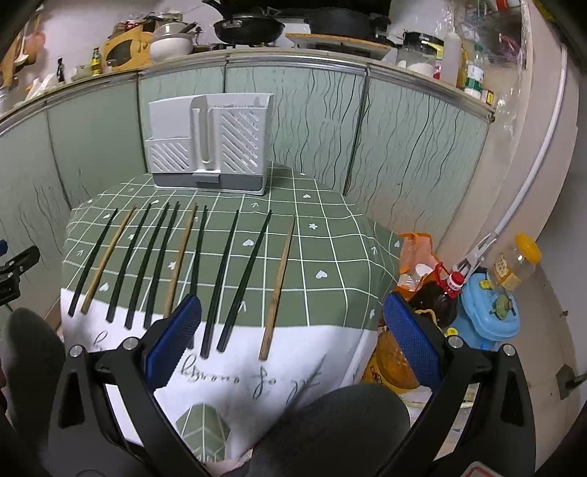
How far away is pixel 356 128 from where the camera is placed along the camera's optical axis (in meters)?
0.61

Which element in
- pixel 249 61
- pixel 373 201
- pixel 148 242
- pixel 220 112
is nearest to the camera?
pixel 148 242

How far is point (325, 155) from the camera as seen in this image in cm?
69.3

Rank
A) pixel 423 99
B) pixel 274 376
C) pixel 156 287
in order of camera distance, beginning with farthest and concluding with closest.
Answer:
pixel 423 99, pixel 156 287, pixel 274 376

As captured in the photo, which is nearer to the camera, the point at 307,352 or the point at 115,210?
the point at 307,352

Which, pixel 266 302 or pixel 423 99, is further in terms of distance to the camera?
pixel 423 99

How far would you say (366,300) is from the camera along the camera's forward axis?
280mm

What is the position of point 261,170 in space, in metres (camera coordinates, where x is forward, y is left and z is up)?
(0.386, 0.053, 0.115)

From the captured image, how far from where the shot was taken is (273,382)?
17.4 cm

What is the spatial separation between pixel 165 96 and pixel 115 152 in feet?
1.02

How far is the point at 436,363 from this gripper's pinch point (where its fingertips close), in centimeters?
8.8

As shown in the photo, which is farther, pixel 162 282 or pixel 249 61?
pixel 249 61

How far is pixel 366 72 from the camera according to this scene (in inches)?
19.52

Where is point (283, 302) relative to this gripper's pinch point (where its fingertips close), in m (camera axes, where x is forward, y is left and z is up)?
(0.118, 0.010, -0.040)

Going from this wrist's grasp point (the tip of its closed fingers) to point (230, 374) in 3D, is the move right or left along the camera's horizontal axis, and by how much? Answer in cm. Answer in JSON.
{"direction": "left", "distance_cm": 5.7}

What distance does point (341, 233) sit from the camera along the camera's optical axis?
0.35m

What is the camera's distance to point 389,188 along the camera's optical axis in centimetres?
68.6

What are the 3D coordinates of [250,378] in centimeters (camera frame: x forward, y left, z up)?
(17.2, 3.7, -12.9)

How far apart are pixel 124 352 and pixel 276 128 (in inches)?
28.74

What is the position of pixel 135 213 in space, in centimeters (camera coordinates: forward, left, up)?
(34.1, 28.5, 3.9)

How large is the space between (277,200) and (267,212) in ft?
0.16

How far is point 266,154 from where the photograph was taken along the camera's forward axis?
15.28 inches

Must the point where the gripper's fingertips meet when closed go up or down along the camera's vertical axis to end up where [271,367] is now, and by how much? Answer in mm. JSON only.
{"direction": "down", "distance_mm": 87}

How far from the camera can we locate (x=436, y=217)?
0.70 meters

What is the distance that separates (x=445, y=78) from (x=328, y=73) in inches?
16.04

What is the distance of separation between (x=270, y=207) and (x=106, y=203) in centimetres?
35.3

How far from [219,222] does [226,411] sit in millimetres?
269
